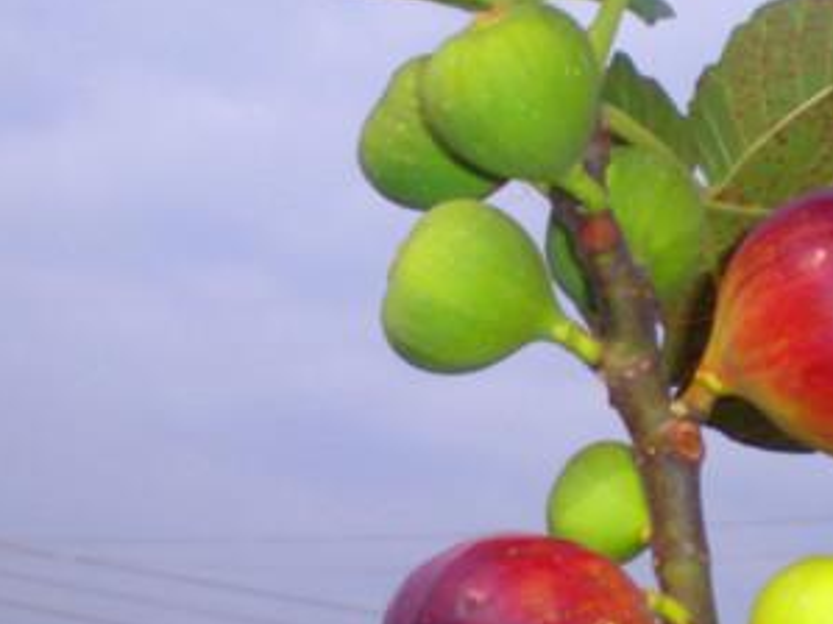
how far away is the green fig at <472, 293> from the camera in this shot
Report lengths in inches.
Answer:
16.8 inches
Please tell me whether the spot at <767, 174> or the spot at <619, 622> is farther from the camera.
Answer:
The spot at <767, 174>
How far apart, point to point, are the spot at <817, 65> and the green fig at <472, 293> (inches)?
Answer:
3.5 inches
